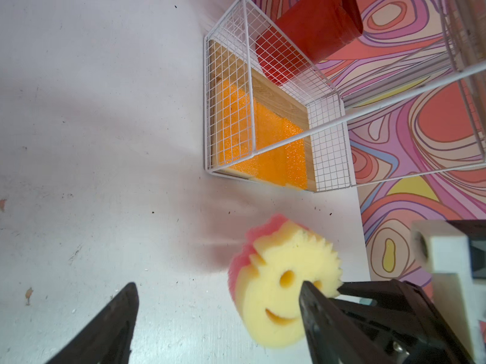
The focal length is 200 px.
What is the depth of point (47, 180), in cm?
16.3
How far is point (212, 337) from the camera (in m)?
0.236
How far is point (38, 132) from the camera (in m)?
0.164
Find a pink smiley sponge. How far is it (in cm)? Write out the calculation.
Location: (286, 255)
Endpoints: (243, 322), (317, 234)
Apparent size = √((317 - 243)² + (322 - 234)²) = 115 px
Actual size ≈ 9.0 cm
Distance from the camera = focal length × actual size / apparent size = 200 × 9.0 / 115 = 15.7 cm
